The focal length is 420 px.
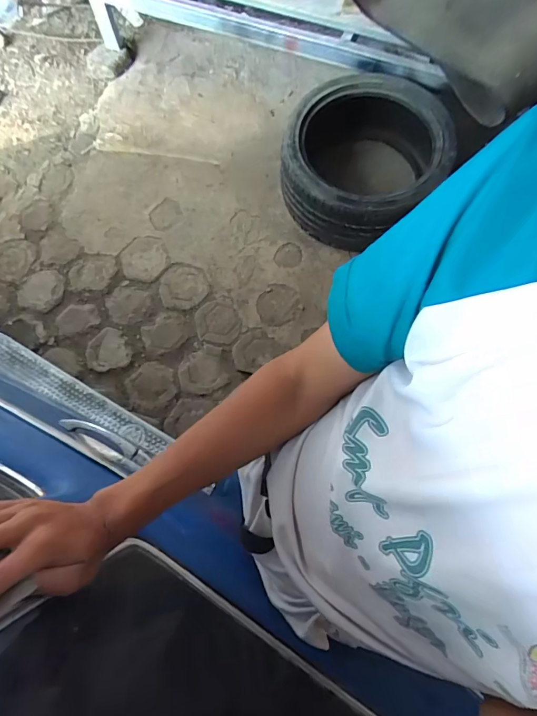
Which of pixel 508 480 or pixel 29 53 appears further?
pixel 29 53

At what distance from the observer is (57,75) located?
1.999 meters

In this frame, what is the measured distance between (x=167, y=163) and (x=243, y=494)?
156.4 centimetres

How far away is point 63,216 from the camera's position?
1667 mm

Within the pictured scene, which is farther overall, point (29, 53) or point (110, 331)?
point (29, 53)

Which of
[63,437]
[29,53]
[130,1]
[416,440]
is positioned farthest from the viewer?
[29,53]

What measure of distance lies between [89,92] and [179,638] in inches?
88.54

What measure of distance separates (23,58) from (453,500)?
2694 millimetres

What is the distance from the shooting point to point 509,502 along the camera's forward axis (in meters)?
0.225

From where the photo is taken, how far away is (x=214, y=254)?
1565 mm

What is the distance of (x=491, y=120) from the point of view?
1.251 m

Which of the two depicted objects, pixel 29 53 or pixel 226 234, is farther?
pixel 29 53

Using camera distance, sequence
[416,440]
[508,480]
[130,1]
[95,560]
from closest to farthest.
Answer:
1. [508,480]
2. [416,440]
3. [95,560]
4. [130,1]

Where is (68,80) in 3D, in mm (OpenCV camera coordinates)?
(-946, -1313, 1969)

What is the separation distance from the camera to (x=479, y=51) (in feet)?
3.828

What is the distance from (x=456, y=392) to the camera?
24.9cm

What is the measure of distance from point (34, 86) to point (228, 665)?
8.025ft

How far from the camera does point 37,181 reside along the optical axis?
1.797 meters

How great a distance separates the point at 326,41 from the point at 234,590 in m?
1.672

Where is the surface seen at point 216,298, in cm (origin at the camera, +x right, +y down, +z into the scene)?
(-19.6, -22.3, 155.4)

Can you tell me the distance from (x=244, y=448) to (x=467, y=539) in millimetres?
223

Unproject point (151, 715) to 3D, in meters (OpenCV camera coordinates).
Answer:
(-0.122, 0.374, 0.434)

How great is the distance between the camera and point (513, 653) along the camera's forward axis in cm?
24.9
